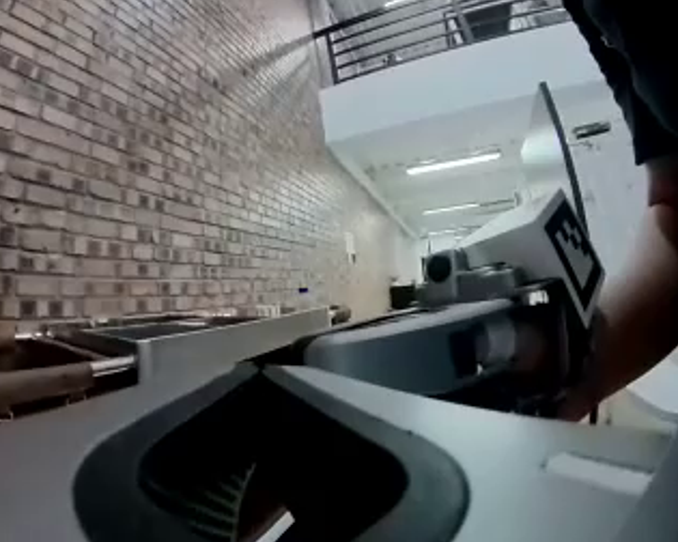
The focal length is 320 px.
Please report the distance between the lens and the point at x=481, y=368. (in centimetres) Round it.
16 centimetres

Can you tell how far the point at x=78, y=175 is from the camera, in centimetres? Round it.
71 centimetres

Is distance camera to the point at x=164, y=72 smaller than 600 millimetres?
no

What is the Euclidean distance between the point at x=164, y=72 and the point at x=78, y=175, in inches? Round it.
25 inches

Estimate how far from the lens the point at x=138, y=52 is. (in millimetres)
902 millimetres

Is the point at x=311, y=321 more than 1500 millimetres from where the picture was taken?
no

